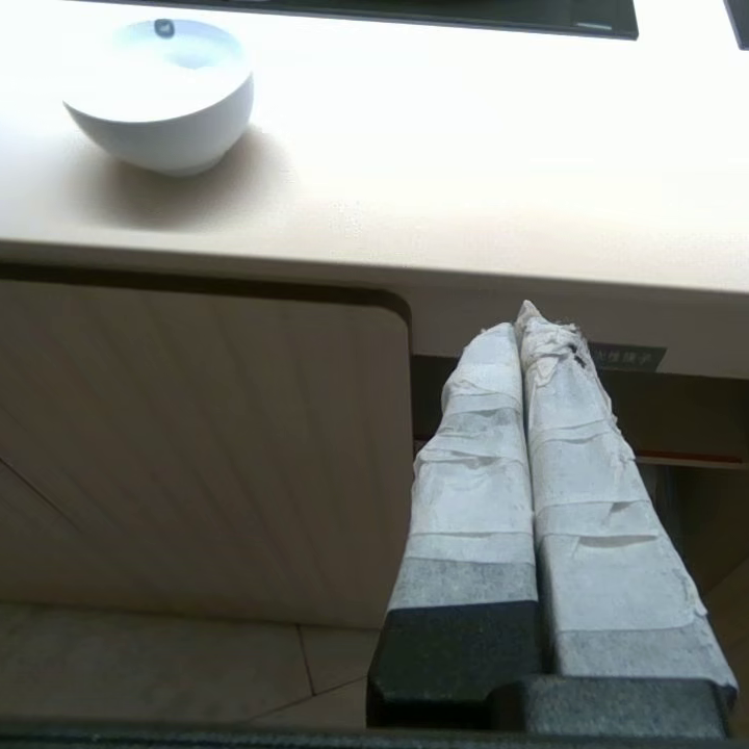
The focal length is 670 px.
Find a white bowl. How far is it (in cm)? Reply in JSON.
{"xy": [158, 97], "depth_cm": 44.9}
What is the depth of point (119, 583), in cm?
99.8
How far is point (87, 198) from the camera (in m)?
0.41
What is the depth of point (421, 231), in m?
0.41
